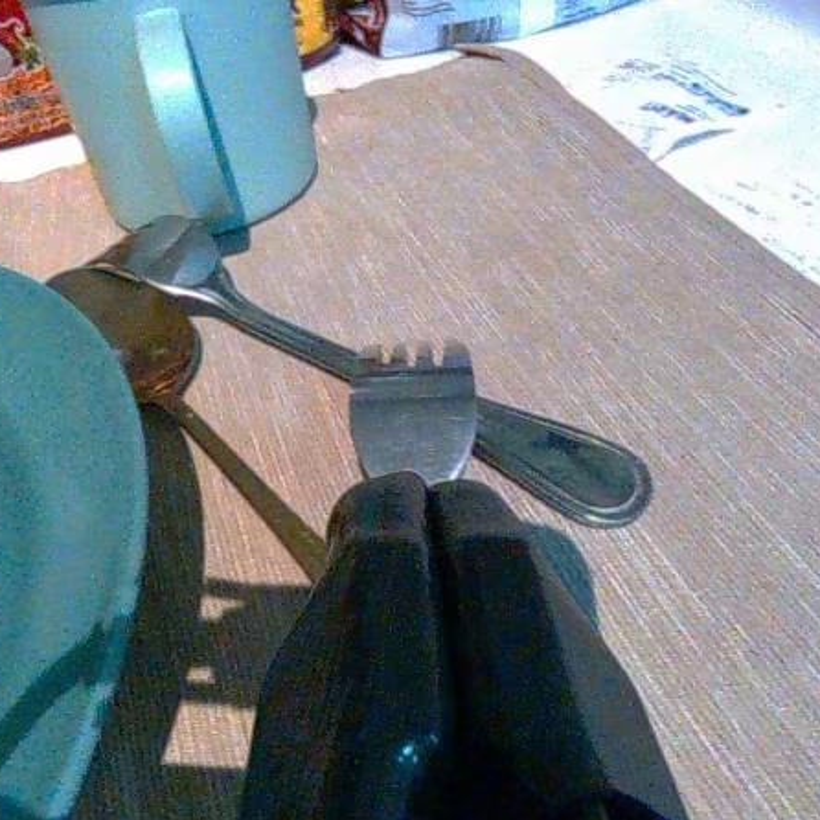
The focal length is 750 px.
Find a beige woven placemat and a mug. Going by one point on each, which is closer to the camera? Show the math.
Beige woven placemat: at (475, 210), depth ≈ 23.5 cm
Mug: at (181, 91), depth ≈ 18.4 cm
Comparison: 18.4 < 23.5
Answer: mug
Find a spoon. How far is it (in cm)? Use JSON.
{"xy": [153, 335], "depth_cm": 19.5}
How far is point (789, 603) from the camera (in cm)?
13.8
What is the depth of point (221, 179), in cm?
20.1
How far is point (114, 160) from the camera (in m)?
0.22
